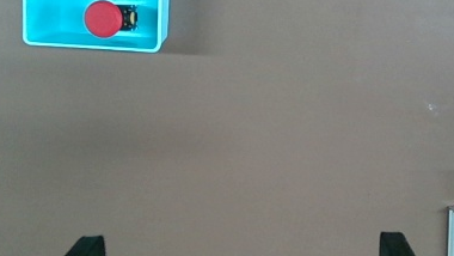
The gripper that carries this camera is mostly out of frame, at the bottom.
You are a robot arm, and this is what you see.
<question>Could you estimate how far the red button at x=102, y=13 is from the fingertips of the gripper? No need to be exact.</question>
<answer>37cm.</answer>
